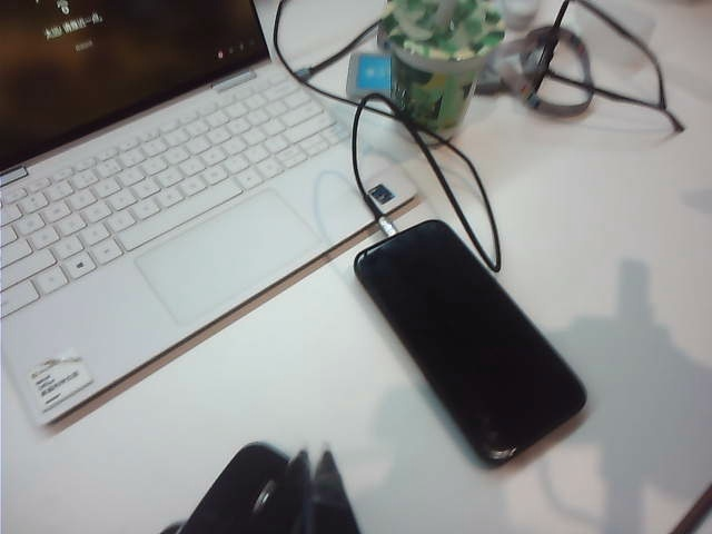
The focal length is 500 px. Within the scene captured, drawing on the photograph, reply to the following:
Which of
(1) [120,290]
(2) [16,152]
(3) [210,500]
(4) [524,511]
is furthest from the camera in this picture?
(2) [16,152]

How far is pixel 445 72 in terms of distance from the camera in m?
0.365

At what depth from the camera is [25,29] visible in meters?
0.361

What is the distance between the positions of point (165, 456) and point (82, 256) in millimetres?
155

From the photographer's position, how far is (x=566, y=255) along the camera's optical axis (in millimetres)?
380

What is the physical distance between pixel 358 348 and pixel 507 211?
170 mm

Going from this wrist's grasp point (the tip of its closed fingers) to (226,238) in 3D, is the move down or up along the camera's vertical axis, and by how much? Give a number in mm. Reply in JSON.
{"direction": "up", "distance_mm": 59}

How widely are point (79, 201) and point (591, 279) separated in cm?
38.0

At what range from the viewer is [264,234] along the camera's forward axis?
14.52 inches

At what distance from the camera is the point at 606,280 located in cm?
37.0

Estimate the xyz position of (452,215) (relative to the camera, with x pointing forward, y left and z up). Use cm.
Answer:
(39.7, -6.8, 4.2)

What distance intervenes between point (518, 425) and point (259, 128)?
30.7cm

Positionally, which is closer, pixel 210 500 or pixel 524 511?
pixel 210 500

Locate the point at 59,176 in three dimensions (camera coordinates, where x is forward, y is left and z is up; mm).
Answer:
(389, 234, 70)

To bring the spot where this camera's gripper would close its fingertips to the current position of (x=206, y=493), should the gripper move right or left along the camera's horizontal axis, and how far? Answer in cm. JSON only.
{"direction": "left", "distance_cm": 6.9}

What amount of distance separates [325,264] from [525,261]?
0.486 ft

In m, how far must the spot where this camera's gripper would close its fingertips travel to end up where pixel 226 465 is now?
0.213

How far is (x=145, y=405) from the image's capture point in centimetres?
30.0

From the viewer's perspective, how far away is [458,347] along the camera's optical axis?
0.321 metres

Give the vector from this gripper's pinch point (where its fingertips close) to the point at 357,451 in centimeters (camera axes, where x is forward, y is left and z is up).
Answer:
(19.7, -0.5, -6.8)

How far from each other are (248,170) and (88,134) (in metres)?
0.138

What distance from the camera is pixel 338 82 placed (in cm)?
47.8

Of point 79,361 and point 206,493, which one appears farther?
point 79,361

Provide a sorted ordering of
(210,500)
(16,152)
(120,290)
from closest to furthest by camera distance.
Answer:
(210,500) → (120,290) → (16,152)

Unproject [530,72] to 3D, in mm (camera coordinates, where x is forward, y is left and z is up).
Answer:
(479, -155, 185)

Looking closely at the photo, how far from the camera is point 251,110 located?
1.448ft

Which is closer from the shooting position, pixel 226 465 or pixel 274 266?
pixel 226 465
